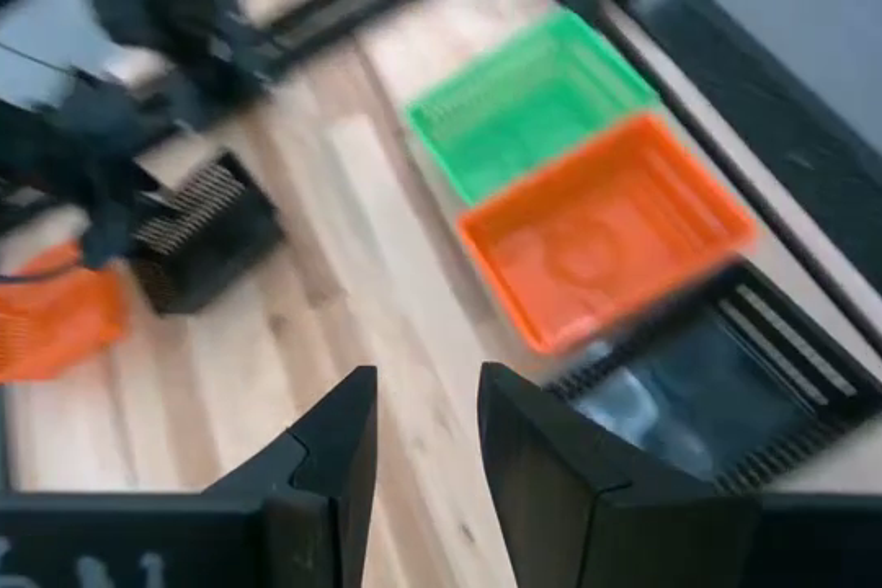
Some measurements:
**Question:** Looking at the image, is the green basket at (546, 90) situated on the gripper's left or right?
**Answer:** Right, I think.

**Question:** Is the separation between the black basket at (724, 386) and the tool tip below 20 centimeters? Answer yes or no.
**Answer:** no

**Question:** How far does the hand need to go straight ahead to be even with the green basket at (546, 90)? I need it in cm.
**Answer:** Roughly 38.6 centimeters ahead of the tips.

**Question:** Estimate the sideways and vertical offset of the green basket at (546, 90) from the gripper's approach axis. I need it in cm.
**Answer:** Move the gripper 13.3 centimeters right and 6.2 centimeters up.

